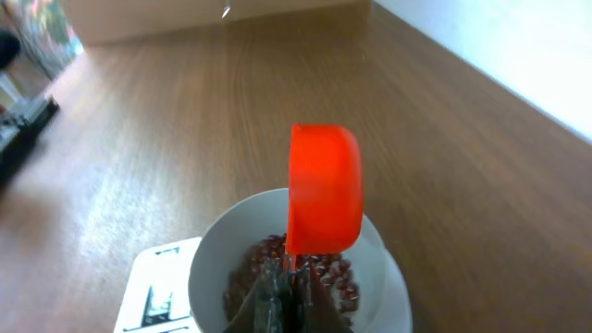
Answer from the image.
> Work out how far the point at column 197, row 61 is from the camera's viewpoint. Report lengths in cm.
65.0 cm
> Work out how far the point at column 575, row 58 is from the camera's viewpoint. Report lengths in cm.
35.5 cm
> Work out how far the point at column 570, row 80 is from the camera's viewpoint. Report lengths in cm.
36.5 cm
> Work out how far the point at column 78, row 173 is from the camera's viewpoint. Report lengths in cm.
40.2 cm
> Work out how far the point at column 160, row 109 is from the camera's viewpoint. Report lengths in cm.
50.8 cm
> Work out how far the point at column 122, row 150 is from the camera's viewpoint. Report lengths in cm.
43.1 cm
